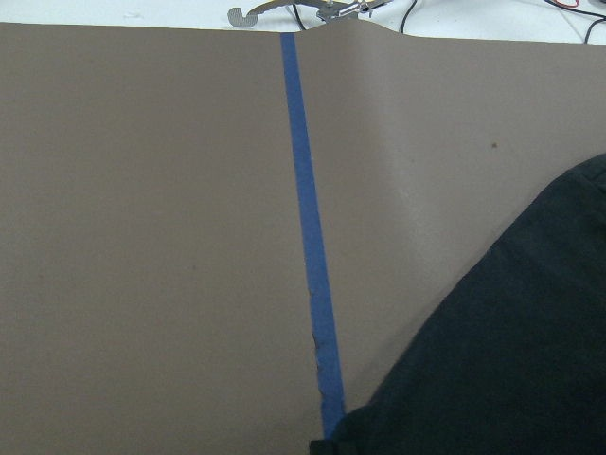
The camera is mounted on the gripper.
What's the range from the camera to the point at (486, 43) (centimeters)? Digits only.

34.2

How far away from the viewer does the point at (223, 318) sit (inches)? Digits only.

7.6

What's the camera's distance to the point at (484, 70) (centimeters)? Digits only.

32.0

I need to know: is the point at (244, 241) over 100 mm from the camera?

yes

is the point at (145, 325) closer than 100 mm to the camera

no

